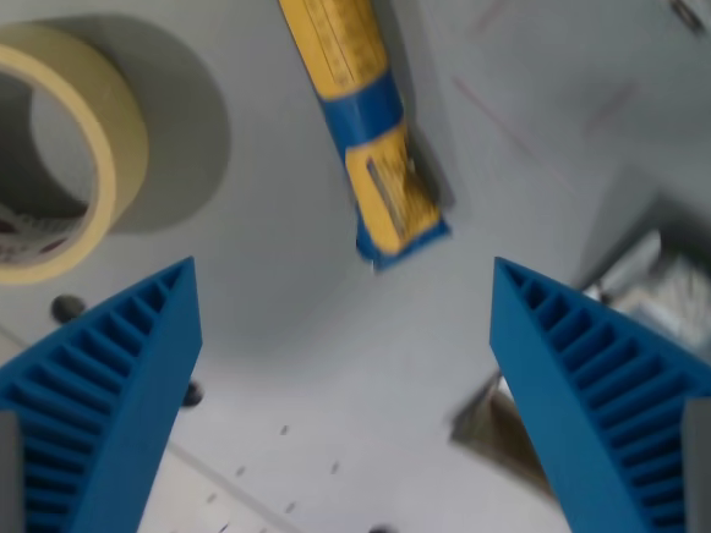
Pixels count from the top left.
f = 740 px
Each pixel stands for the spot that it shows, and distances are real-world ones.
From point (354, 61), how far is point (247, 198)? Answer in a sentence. The real-world distance between point (354, 61) and point (247, 198) is approximately 88 mm.
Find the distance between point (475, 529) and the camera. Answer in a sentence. The estimated depth of point (475, 529) from the camera is 416 mm.
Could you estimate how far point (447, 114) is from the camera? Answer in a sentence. Point (447, 114) is at a depth of 322 mm.
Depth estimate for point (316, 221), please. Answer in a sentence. The range from the camera to point (316, 221) is 342 mm.
